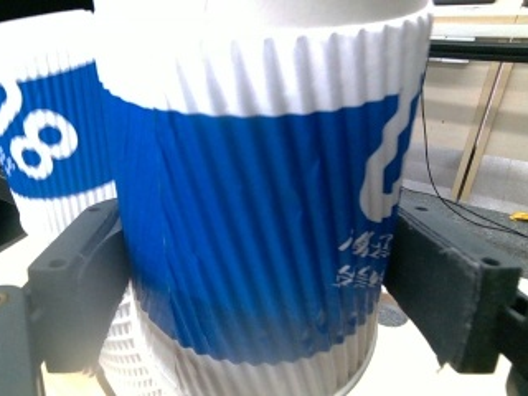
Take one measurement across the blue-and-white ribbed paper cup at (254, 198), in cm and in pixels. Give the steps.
Actual size ≈ 5.3 cm
Edges: (119, 198), (398, 198)
Apparent size = 398 − 119 = 279 px
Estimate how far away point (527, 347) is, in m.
0.06
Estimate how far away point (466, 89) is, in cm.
131.1
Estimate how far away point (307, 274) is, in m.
0.06
